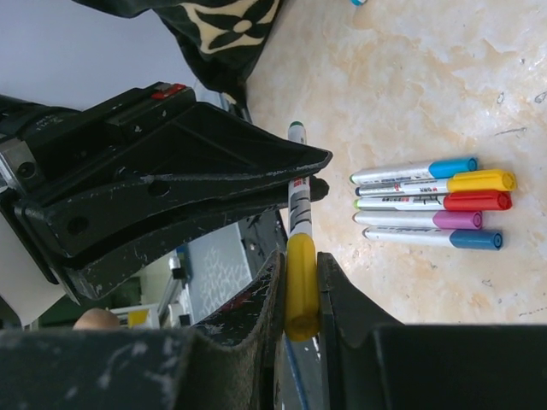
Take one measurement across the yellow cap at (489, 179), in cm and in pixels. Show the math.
Physical size: about 4.0 cm
Opposite edges: (448, 181), (515, 179)
Size in the image = sqrt((515 - 448)^2 + (181 - 179)^2) = 67 px
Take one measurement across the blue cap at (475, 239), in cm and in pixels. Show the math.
Physical size: about 3.1 cm
Opposite edges: (449, 239), (502, 240)
Size in the image = sqrt((502 - 449)^2 + (240 - 239)^2) = 53 px
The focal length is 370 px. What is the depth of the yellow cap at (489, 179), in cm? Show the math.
Distance from the camera = focal length * physical size / size in the image = 370 * 4.0 / 67 = 22.1 cm
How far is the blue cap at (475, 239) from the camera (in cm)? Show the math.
Distance from the camera = focal length * physical size / size in the image = 370 * 3.1 / 53 = 21.6 cm
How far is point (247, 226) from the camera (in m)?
0.549
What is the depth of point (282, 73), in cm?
46.1
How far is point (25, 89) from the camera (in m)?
0.678
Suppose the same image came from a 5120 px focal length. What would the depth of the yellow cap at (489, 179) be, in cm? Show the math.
Distance from the camera = focal length * physical size / size in the image = 5120 * 4.0 / 67 = 305.7 cm
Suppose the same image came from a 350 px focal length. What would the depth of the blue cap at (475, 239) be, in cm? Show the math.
Distance from the camera = focal length * physical size / size in the image = 350 * 3.1 / 53 = 20.5 cm
